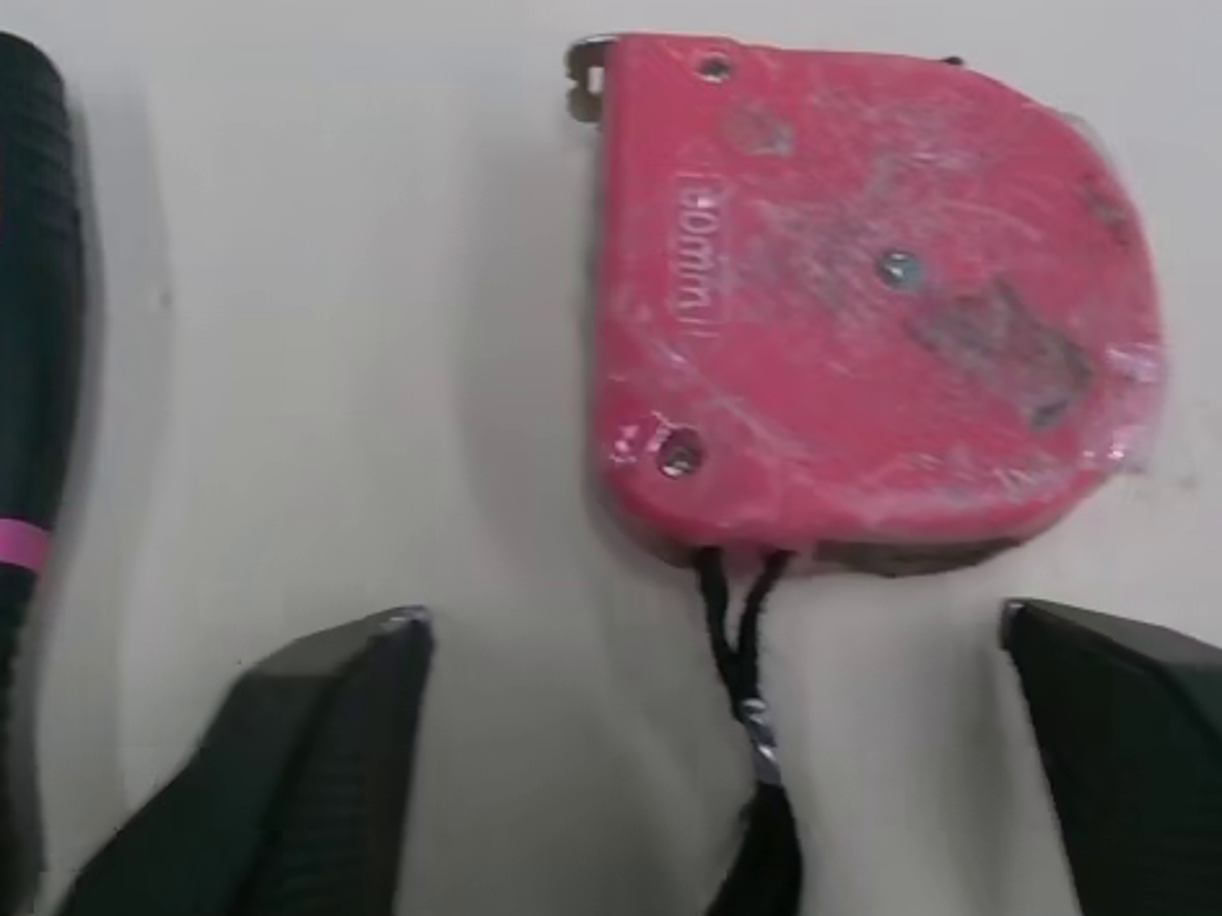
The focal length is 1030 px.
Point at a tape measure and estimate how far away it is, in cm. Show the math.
Position in the image: (860, 297)
Endpoints: (594, 299), (1152, 277)
Size in pixels = sqrt((1152 - 594)^2 + (299 - 277)^2) = 558 px
True size ≈ 6.1 cm
Depth = focal length * true size / size in pixels = 1030 * 6.1 / 558 = 11.3 cm
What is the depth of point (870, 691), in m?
0.107
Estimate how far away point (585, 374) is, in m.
0.119
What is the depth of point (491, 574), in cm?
10.9
